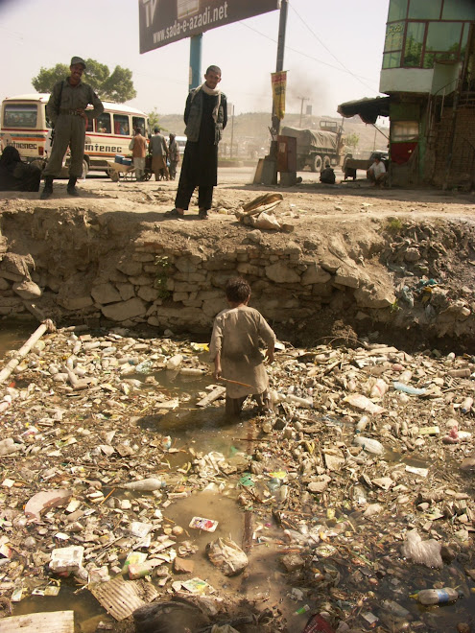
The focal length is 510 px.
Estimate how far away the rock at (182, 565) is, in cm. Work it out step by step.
Opposite edges: (172, 565), (194, 565)
True span ≈ 11.1 cm
Span in pixels = 194 - 172 = 22 px
Distance from the camera = focal length * true span / span in pixels = 510 * 11.1 / 22 = 257.3 cm
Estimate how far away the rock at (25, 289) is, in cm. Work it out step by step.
Opposite edges: (12, 290), (41, 290)
True span ≈ 34.7 cm
Span in pixels = 41 - 12 = 29 px
Distance from the camera = focal length * true span / span in pixels = 510 * 34.7 / 29 = 610.2 cm
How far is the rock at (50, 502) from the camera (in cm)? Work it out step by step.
Opposite edges: (26, 516), (68, 490)
True span ≈ 29.5 cm
Span in pixels = sqrt((68 - 26)^2 + (516 - 490)^2) = 49 px
Distance from the camera = focal length * true span / span in pixels = 510 * 29.5 / 49 = 307.0 cm
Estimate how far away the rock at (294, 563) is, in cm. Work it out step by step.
Opposite edges: (280, 562), (304, 562)
True span ≈ 12.5 cm
Span in pixels = 304 - 280 = 24 px
Distance from the camera = focal length * true span / span in pixels = 510 * 12.5 / 24 = 265.6 cm
